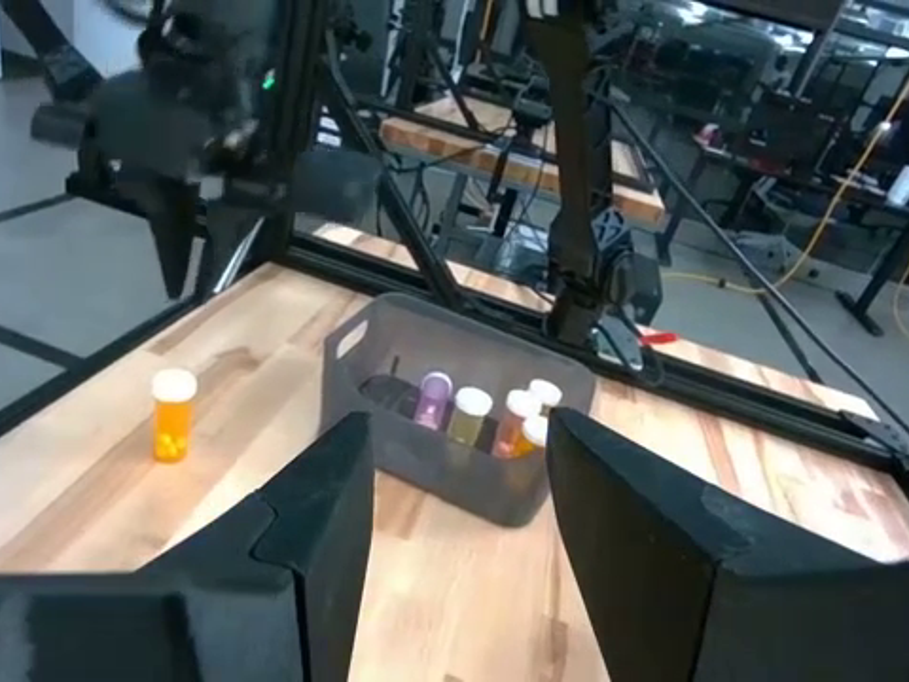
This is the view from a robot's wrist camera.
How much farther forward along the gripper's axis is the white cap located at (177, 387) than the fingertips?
26.2 cm
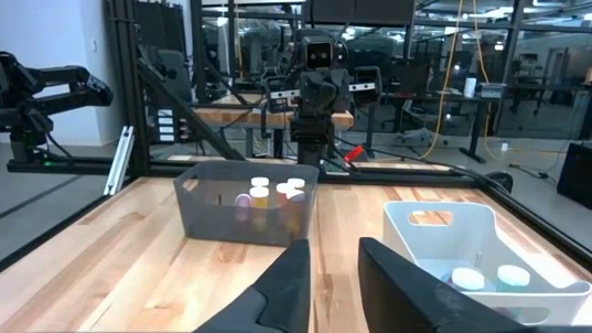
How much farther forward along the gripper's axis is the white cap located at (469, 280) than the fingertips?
20.1 cm
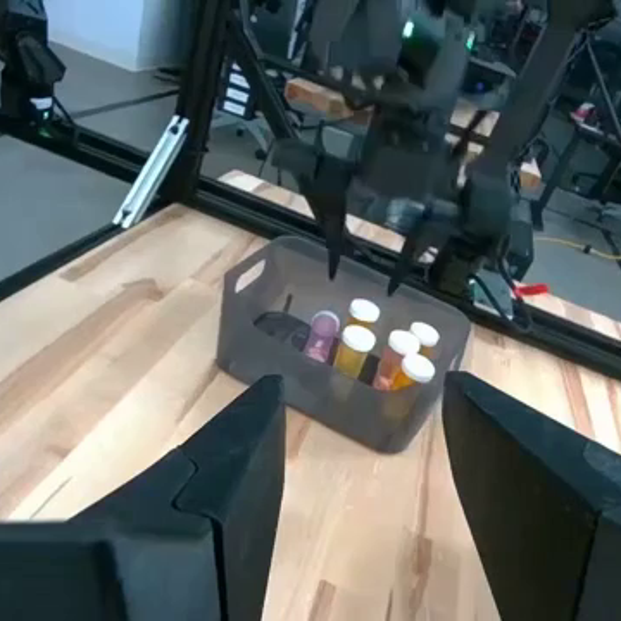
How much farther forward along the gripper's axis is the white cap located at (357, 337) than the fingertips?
31.9 cm
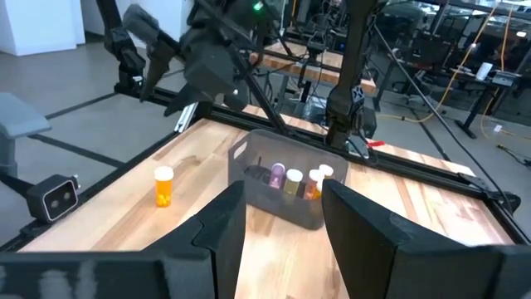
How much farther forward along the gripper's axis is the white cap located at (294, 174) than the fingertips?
31.7 cm
